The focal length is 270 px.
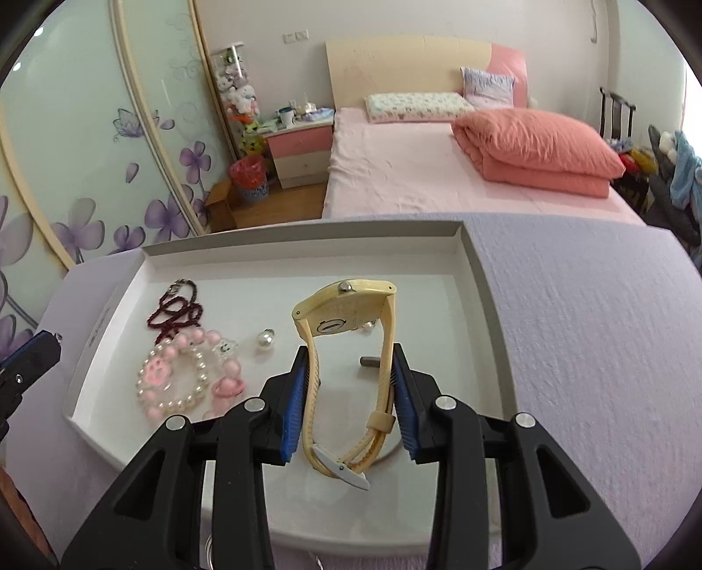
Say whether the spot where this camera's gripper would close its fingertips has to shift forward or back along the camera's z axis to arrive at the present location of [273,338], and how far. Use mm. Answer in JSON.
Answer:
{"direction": "forward", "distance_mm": 46}

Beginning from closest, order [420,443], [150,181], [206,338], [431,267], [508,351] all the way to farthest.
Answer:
[420,443] → [508,351] → [206,338] → [431,267] → [150,181]

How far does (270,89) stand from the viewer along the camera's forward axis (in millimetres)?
1540

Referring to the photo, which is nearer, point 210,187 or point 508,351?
point 508,351

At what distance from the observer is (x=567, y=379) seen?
0.425 feet

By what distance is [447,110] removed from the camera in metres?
1.257

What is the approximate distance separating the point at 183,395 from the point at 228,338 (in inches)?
2.24

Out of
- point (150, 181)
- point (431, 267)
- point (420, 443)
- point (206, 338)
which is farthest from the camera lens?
point (150, 181)

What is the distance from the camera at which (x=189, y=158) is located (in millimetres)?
1335

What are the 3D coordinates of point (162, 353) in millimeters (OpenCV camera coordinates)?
(-135, 49, 156)

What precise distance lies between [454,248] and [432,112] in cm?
149.1

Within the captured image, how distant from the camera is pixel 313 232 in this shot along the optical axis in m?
0.214

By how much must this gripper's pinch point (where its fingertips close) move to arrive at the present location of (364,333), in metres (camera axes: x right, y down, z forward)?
(0.008, -0.005, 0.047)

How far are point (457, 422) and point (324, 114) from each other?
1.904 m

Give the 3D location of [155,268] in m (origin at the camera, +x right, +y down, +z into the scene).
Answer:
(-0.219, -0.019, 0.246)

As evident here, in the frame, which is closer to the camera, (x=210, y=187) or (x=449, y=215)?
(x=449, y=215)

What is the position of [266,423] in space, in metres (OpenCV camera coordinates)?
(-0.026, 0.043, 0.072)

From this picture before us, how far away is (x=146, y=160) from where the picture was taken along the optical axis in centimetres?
98.7

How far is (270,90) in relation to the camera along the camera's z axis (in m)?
1.544

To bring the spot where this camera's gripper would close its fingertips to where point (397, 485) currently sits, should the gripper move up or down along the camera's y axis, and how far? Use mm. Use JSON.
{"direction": "down", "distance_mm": 68}

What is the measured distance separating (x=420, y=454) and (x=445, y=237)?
17.1 centimetres

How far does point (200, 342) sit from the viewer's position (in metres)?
0.173

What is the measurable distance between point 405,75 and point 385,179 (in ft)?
3.968

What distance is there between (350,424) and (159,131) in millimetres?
1640

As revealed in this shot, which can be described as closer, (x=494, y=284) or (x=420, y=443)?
(x=420, y=443)

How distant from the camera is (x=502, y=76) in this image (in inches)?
50.17

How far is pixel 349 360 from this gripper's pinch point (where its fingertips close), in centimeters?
3.7
